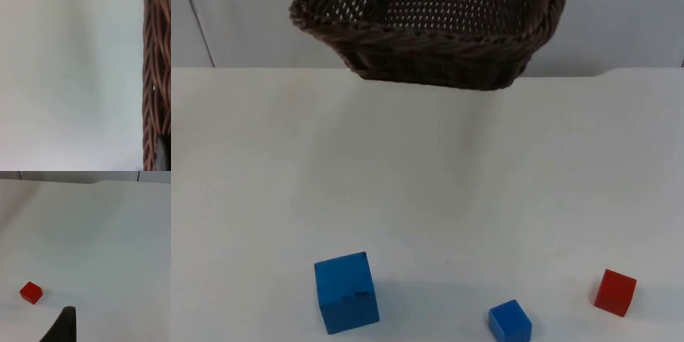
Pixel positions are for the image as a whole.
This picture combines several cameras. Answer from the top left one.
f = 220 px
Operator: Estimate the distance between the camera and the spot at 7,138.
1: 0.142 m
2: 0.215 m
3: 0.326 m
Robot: 3
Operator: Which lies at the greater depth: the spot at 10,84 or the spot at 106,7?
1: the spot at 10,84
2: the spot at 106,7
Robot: 2
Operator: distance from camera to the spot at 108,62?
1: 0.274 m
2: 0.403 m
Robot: 2
